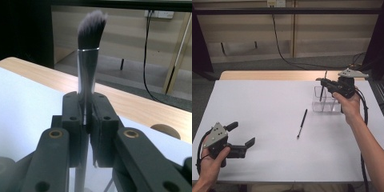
farther one between point <176, 39> and point <124, 90>	Point <124, 90>.
point <162, 27> distance from viewpoint	1.2 meters.
deeper of point <125, 49> and point <132, 76>	Point <132, 76>.
